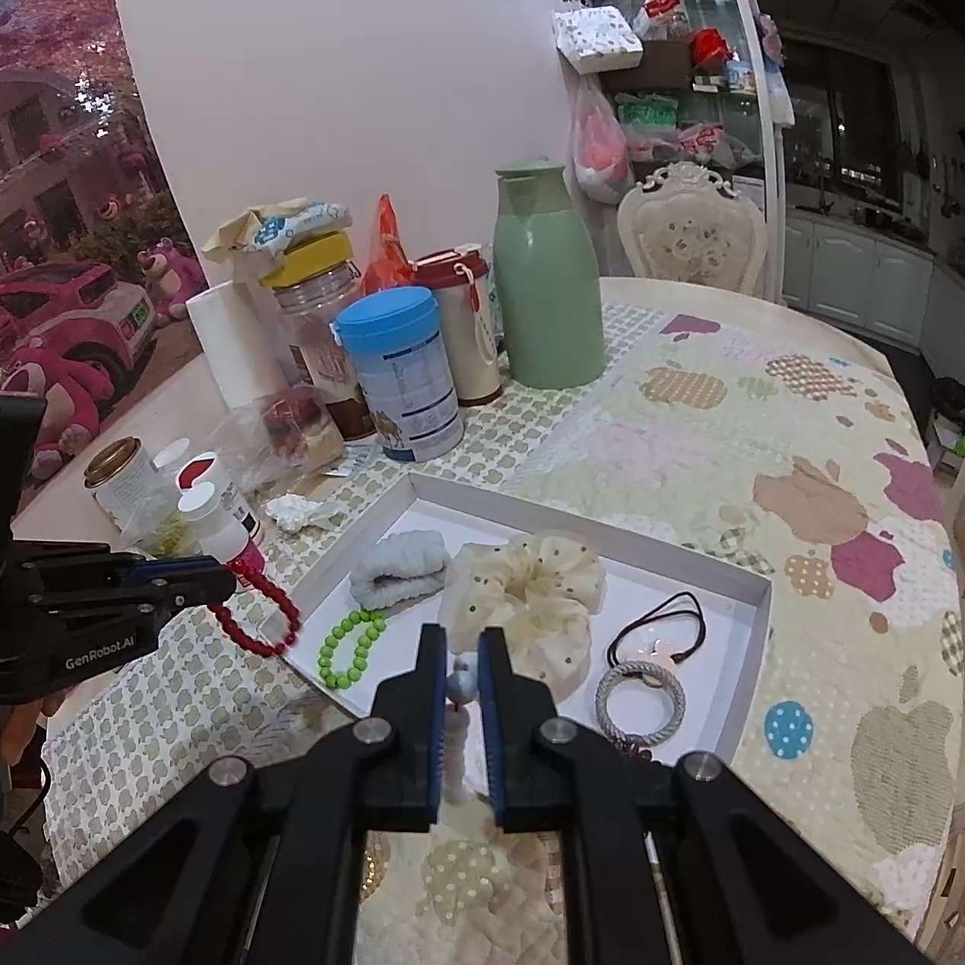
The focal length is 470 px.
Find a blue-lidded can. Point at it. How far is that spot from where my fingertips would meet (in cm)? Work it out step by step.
Where the fingertips would meet: pixel (457, 647), depth ≈ 12.9 cm
Blue-lidded can: pixel (388, 330), depth ≈ 40.7 cm
Forward = object depth - fingertip depth = 40.7 - 12.9 = 27.8 cm
Right of the fingertips ≈ -6.1 cm
Down from the fingertips ≈ -21.3 cm
Total distance = sqrt(forward^2 + right^2 + down^2) = sqrt(27.8^2 + (-6.1)^2 + (-21.3)^2) = 35.5 cm
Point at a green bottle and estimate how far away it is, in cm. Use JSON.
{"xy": [544, 262], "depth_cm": 45.9}
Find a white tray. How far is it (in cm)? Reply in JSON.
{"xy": [646, 571], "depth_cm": 34.3}
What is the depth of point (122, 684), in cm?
36.3
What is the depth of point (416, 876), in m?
0.220
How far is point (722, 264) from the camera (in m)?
1.099
